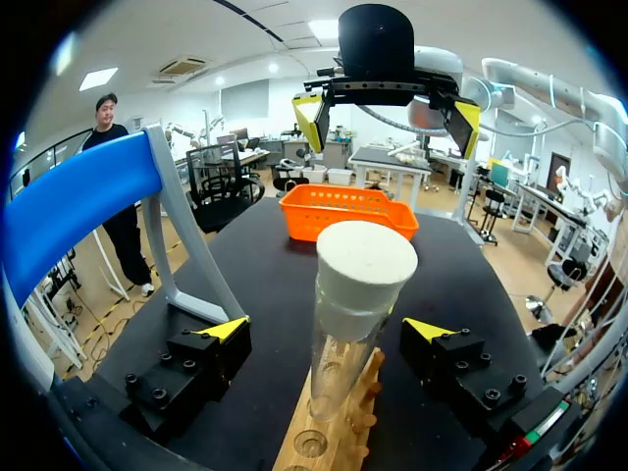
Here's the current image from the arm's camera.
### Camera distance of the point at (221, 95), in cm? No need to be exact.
434 cm.

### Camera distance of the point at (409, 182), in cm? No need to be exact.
408 cm.

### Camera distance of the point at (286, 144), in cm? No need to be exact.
351 cm.

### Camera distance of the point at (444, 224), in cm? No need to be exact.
57 cm.

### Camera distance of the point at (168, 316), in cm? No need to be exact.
26 cm.

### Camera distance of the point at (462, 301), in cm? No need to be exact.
30 cm.

